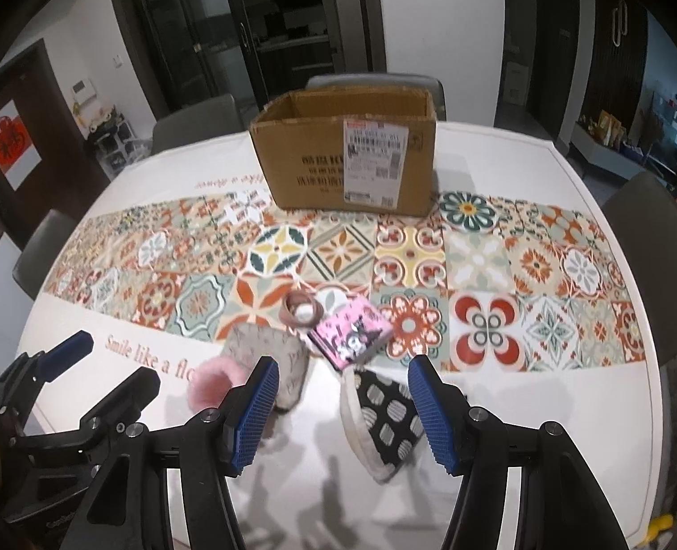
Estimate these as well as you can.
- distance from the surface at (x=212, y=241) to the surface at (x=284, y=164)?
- Best guess: 171 mm.
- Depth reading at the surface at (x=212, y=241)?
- Maybe 405 mm.
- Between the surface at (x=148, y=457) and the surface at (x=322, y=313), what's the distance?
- They're about 252 mm apart.
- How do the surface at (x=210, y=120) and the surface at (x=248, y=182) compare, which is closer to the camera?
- The surface at (x=248, y=182) sits closer.
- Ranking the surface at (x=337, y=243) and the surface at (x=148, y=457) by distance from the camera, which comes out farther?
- The surface at (x=337, y=243), it's more distant.
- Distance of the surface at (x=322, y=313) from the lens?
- Roughly 299 mm from the viewpoint.
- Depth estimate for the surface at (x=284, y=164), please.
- It's roughly 342 mm from the lens.
